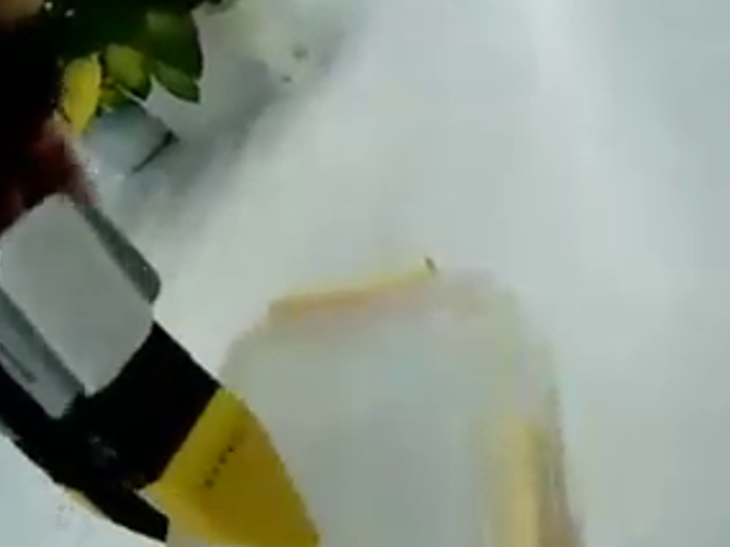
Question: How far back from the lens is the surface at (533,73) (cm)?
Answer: I'd estimate 34.0 centimetres.

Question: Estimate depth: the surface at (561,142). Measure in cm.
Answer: 28.4 centimetres or so.

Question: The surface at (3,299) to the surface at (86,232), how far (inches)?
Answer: They're about 0.7 inches apart.

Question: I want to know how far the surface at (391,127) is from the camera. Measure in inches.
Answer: Depth: 15.0 inches.

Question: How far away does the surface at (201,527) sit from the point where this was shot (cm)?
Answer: The depth is 9.8 centimetres.

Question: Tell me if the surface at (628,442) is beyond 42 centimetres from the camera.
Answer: no

